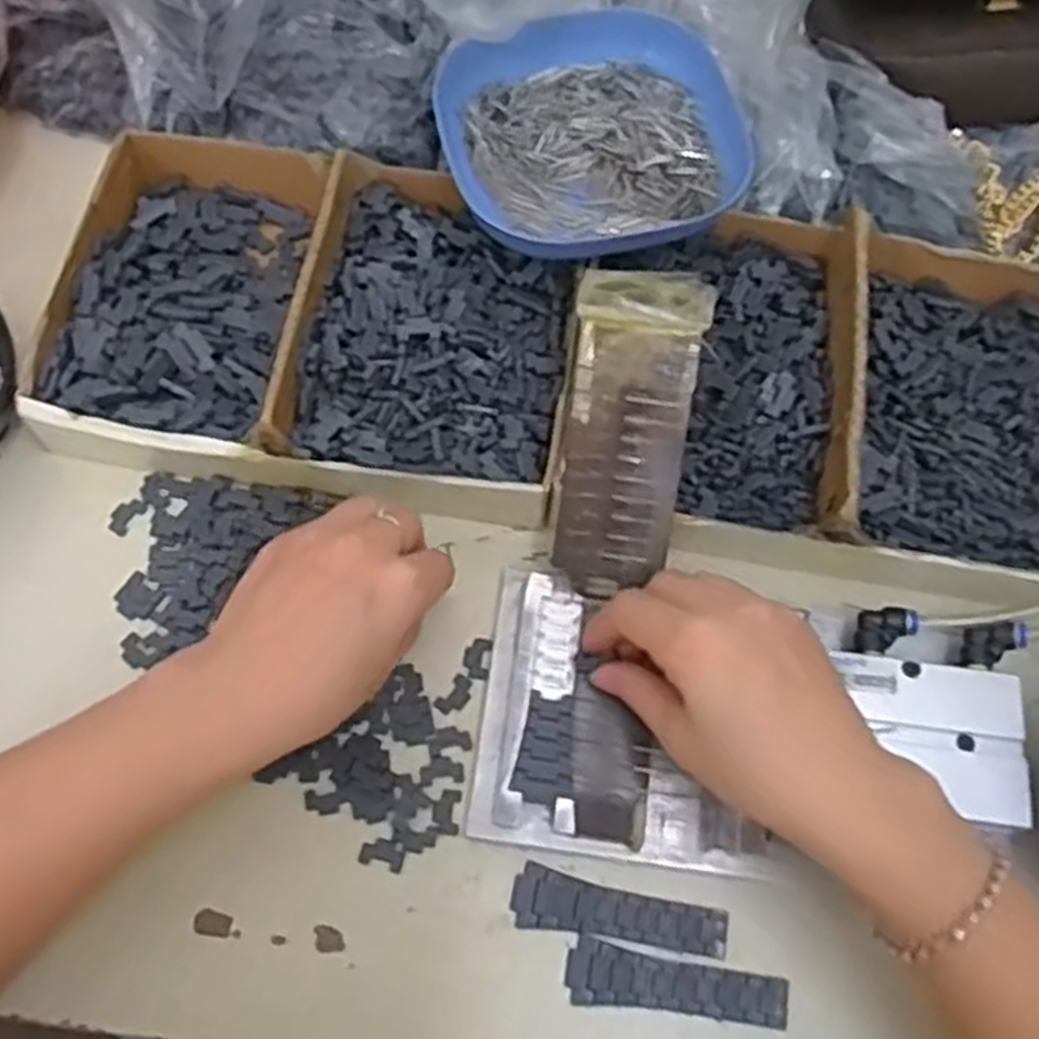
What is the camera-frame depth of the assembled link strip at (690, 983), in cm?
38.3
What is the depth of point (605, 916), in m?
0.392
